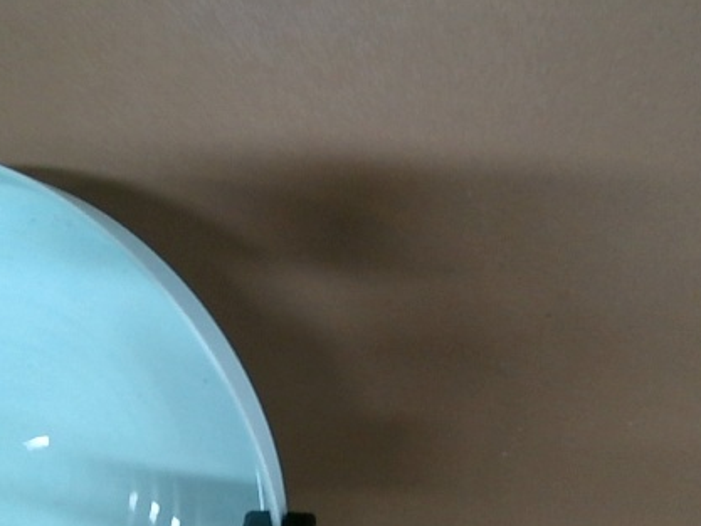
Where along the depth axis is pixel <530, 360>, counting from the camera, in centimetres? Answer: about 21 centimetres
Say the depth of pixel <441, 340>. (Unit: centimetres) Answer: about 21 centimetres
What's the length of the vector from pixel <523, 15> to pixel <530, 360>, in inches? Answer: about 4 inches
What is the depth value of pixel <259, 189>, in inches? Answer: about 8 inches
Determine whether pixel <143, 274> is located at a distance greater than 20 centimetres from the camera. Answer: no
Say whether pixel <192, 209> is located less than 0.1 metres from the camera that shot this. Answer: no
